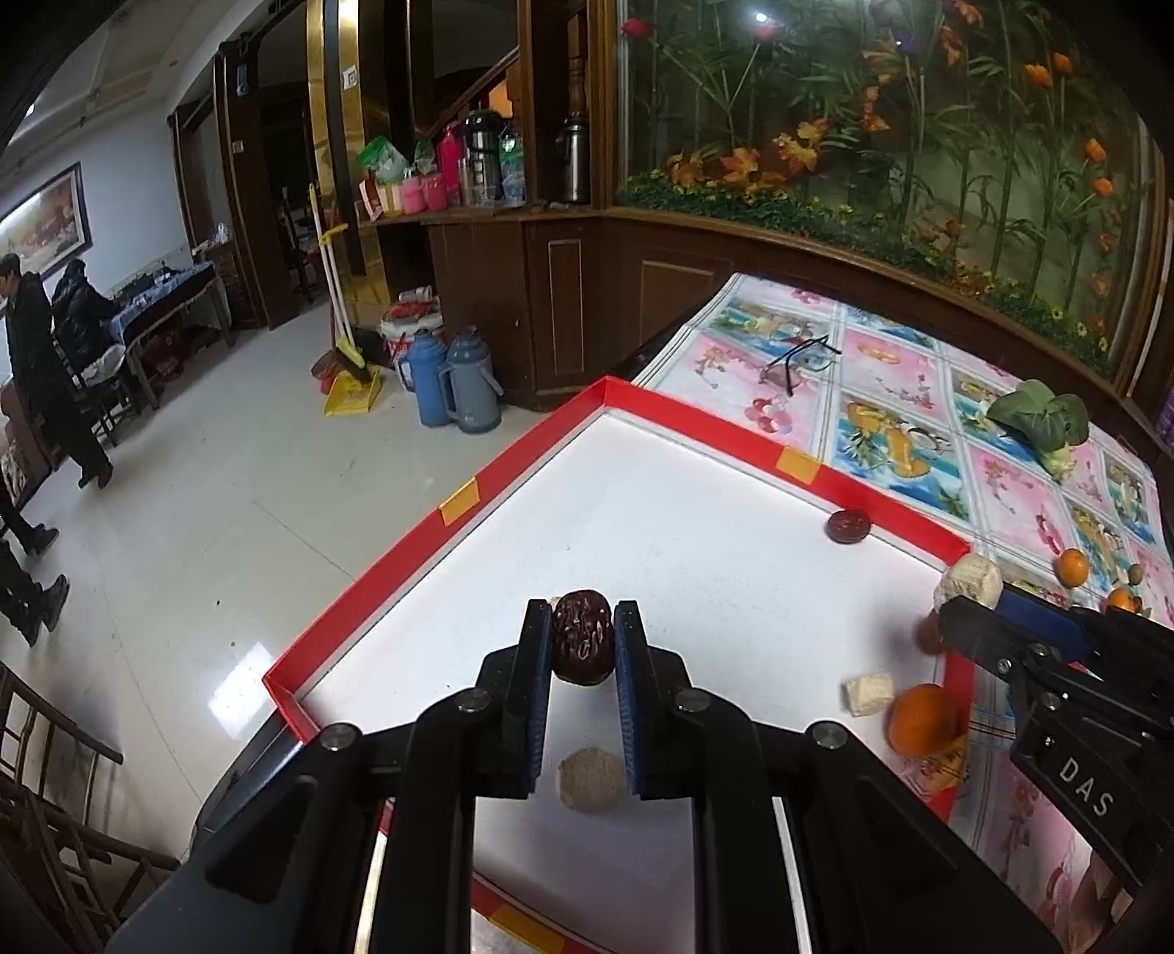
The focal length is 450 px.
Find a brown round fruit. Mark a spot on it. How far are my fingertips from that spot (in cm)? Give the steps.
Where the fingertips would meet: at (580, 613), depth: about 13.1 cm
Brown round fruit: at (585, 637), depth: about 10.8 cm
Forward = object depth - fingertip depth = 10.8 - 13.1 = -2.3 cm
Right of the fingertips: about 0.1 cm
Down from the fingertips: about 0.0 cm
Distance = sqrt(forward^2 + right^2 + down^2) = sqrt((-2.3)^2 + 0.1^2 + 0.0^2) = 2.3 cm
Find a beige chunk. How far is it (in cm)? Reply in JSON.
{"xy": [593, 780], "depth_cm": 13.2}
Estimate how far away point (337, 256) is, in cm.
164.1
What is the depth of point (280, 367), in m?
2.176
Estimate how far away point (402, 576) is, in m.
0.194
